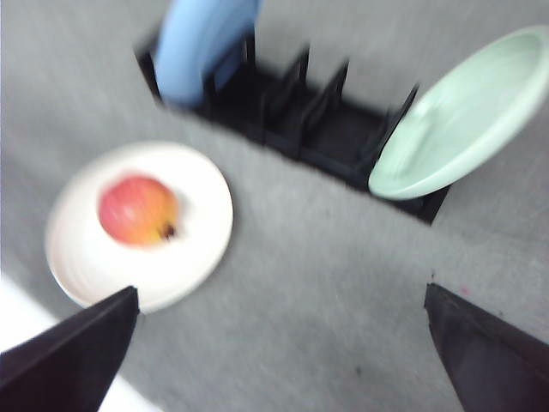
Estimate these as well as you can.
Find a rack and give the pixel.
x=334, y=129
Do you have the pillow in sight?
no
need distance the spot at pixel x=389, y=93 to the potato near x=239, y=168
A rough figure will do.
I can't spot any potato.
